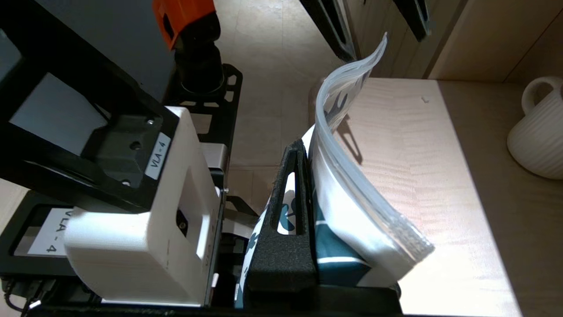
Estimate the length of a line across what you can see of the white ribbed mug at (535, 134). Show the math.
Physical span ≈ 12.6 cm
Edge pixels: (535, 79), (535, 173)
Span in pixels = 173 - 79 = 94 px
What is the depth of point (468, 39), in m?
0.411
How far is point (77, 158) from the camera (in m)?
0.167
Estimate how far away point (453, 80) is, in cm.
47.0
